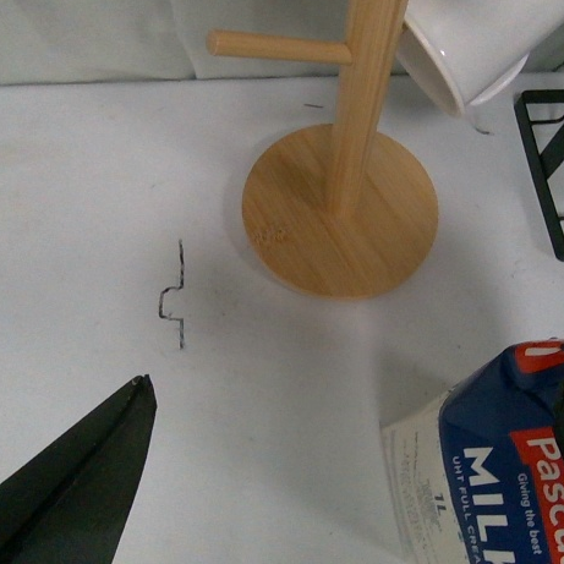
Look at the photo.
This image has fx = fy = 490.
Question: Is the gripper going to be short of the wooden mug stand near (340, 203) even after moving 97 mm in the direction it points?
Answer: Yes.

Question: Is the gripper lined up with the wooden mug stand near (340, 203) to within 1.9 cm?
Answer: No.

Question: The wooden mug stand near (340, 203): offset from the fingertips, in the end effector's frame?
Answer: Right by 15 mm, down by 38 mm, forward by 196 mm.

